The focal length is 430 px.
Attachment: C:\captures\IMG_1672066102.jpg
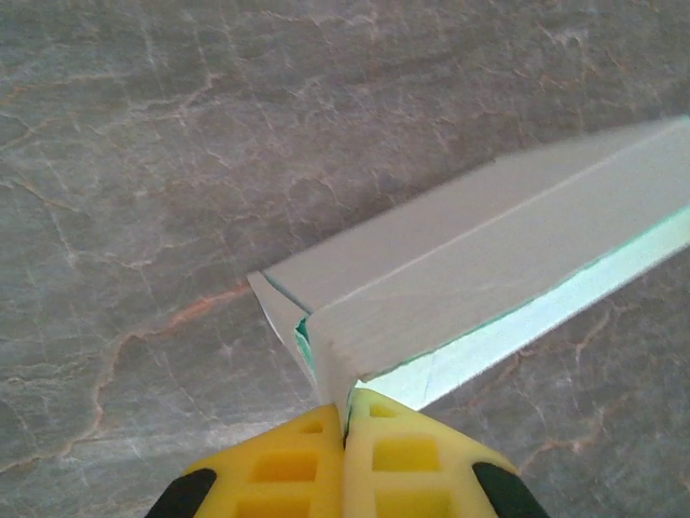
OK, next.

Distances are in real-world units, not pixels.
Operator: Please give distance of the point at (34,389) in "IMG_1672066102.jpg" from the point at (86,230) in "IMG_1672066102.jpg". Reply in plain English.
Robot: It comes to 7.2 centimeters.
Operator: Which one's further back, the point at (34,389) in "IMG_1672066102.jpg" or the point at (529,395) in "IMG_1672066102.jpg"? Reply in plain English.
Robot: The farther one is the point at (529,395) in "IMG_1672066102.jpg".
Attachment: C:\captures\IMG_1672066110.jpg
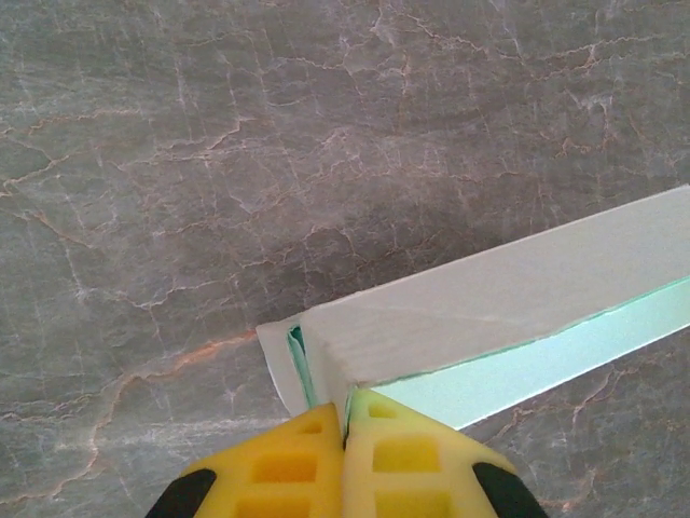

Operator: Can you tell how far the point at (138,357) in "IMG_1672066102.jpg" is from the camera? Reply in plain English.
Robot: It's about 19.2 centimeters away.
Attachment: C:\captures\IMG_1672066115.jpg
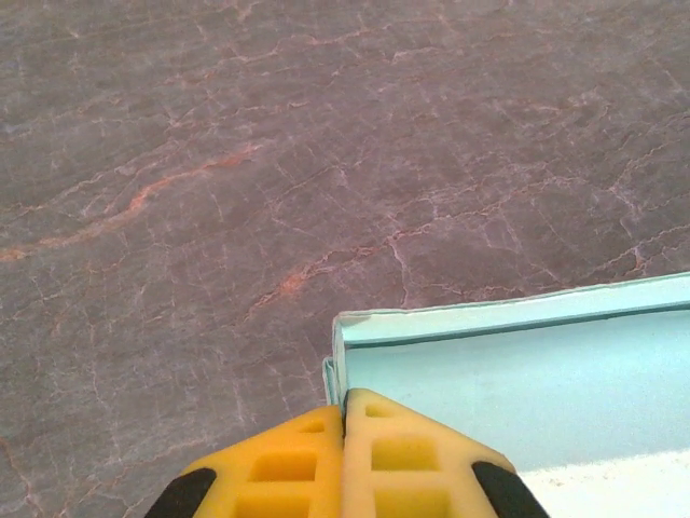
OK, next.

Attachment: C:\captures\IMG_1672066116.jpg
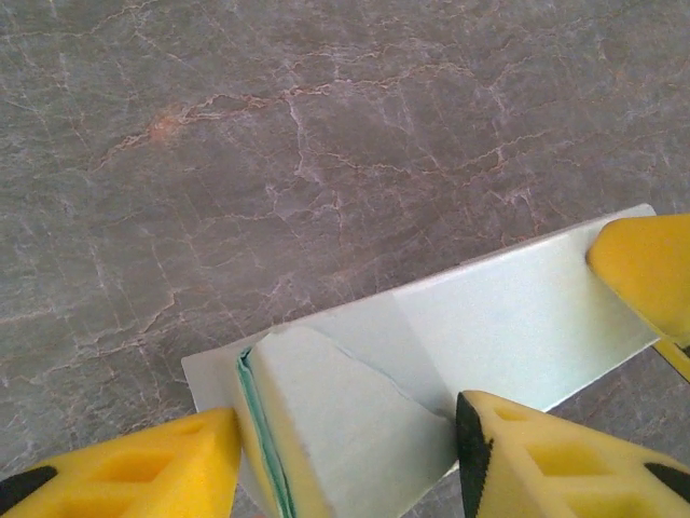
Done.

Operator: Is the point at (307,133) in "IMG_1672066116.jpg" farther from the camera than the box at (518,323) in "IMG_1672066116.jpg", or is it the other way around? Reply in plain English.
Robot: The point at (307,133) in "IMG_1672066116.jpg" is deeper.
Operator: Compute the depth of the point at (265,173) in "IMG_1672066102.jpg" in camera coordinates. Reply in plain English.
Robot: I'd say 20.4 centimeters.
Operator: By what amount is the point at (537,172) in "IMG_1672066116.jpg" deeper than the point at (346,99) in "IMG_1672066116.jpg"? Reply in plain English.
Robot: Close to 5.4 centimeters.
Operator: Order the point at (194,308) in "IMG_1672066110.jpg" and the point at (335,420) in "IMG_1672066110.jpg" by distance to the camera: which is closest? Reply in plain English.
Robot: The point at (335,420) in "IMG_1672066110.jpg" sits closer.
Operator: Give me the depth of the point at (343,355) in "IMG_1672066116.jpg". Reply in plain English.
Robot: That's 9.0 centimeters.
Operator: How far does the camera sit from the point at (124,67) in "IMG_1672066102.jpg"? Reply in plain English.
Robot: About 18.2 centimeters from the camera.
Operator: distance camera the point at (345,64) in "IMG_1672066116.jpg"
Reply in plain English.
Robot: 23.1 centimeters, roughly.
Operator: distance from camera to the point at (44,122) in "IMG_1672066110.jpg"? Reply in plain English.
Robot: Somewhere near 16.7 centimeters.
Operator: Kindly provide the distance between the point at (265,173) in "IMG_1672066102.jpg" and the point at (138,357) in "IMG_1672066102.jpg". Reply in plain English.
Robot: Just about 10.4 centimeters.
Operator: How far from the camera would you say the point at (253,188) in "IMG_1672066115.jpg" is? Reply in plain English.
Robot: 26.4 centimeters, roughly.
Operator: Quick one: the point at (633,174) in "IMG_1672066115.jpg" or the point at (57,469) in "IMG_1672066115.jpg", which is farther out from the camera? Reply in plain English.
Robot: I'd go with the point at (633,174) in "IMG_1672066115.jpg".
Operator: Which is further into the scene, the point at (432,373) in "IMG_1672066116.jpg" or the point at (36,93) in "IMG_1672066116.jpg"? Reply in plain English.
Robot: The point at (36,93) in "IMG_1672066116.jpg" is further away.
